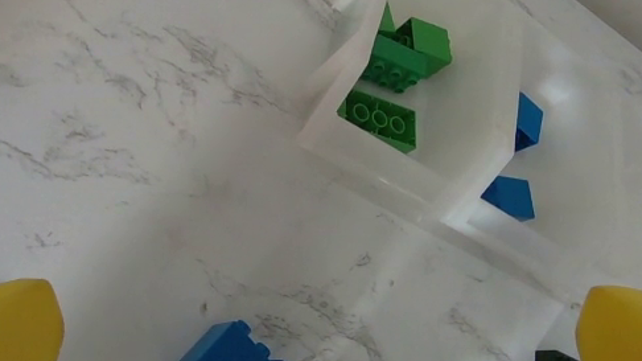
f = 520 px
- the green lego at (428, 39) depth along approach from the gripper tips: 33.7 centimetres.
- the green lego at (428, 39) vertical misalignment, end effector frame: 5.5 centimetres down.
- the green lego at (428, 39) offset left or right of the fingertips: 8.5 centimetres right.
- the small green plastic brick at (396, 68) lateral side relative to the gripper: Right.
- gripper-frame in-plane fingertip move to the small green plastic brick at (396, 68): 5.6 centimetres right; 6.7 centimetres down.
